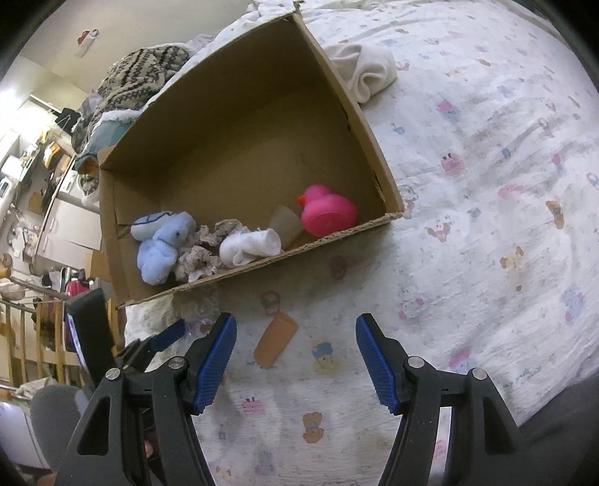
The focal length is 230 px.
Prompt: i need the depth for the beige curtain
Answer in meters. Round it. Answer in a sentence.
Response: I'd need a view that shows the beige curtain, and this one doesn't.

Prompt: Give a pixel on a pink rubber duck, and its distance along the optical axis in meters.
Response: [328, 215], 0.17 metres

